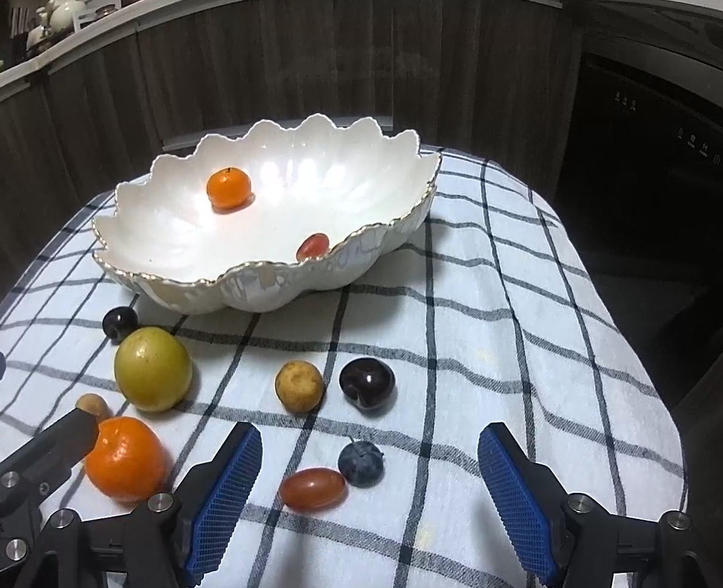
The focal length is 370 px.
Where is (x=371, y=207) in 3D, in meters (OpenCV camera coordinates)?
(0.009, -0.077, 0.326)

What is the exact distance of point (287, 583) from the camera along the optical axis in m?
0.12

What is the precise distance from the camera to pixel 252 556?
0.424 ft

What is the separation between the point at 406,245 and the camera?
294 millimetres

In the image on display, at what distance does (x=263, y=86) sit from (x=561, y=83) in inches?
25.99

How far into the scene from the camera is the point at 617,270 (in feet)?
1.81

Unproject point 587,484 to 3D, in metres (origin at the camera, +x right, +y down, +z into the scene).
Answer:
(0.108, 0.088, 0.137)

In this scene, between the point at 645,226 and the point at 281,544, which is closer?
the point at 281,544

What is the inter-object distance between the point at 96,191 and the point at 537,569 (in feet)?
4.09

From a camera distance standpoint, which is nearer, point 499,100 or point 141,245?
point 141,245

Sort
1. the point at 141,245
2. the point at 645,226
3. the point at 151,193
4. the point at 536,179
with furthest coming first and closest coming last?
the point at 536,179 > the point at 645,226 > the point at 151,193 > the point at 141,245

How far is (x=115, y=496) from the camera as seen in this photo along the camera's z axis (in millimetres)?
132

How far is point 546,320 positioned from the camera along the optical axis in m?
0.22

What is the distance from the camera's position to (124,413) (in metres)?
0.19

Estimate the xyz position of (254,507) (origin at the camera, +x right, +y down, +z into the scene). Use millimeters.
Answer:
(-51, 98, 148)

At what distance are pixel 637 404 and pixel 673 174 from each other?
0.42 m

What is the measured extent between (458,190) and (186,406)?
31.1cm

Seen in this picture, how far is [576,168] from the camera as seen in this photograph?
678 mm

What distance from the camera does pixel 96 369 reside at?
0.21m

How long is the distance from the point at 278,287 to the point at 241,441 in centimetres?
10.6

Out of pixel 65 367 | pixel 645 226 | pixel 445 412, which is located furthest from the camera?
pixel 645 226

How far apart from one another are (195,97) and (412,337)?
828 millimetres

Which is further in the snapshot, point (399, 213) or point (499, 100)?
point (499, 100)
